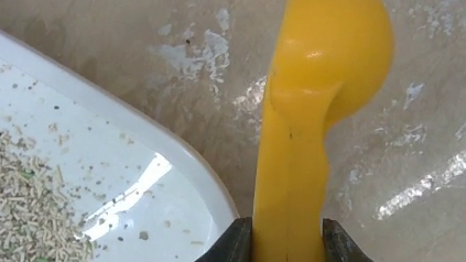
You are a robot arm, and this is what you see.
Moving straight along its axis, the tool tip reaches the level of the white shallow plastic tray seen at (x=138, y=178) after 7.5 cm.
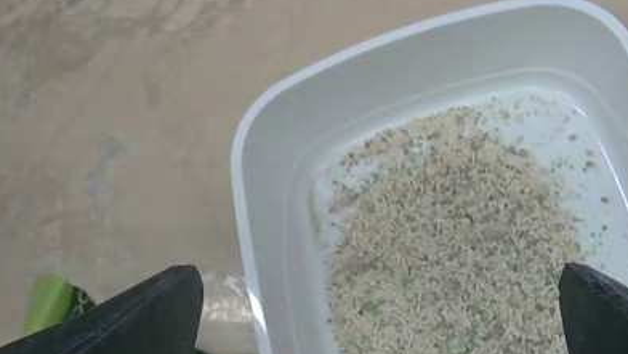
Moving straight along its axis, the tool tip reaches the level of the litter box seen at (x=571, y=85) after 28.2 cm.
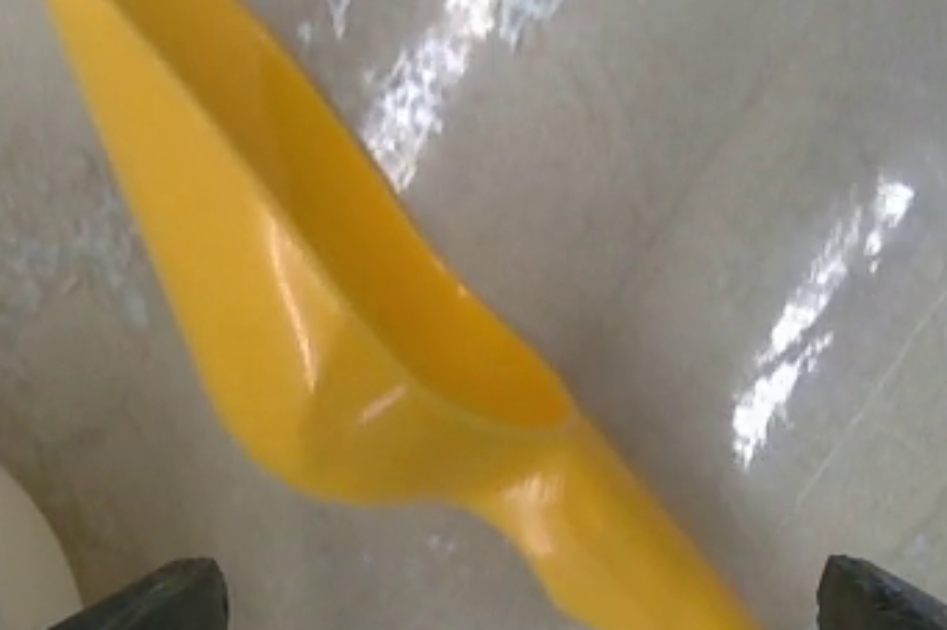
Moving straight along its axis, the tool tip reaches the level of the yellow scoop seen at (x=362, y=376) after 3.1 cm.
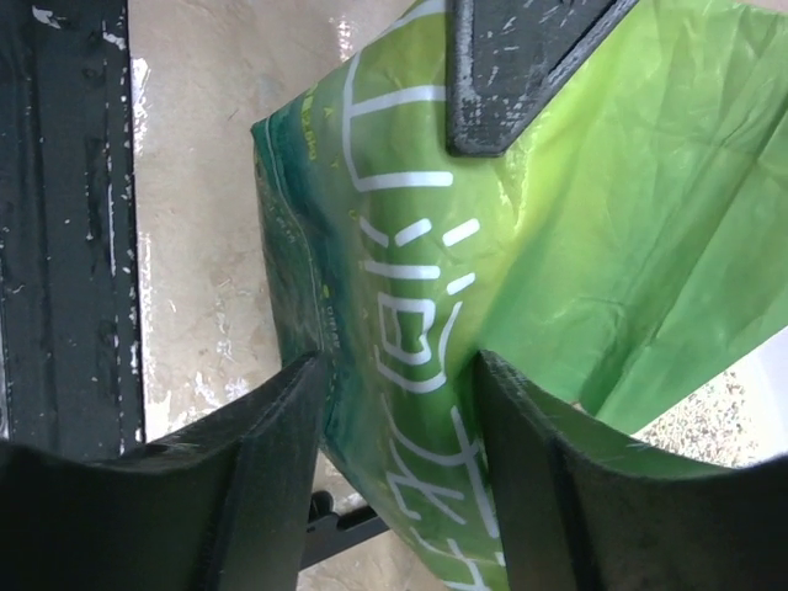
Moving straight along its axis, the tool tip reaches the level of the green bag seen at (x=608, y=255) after 2.2 cm.
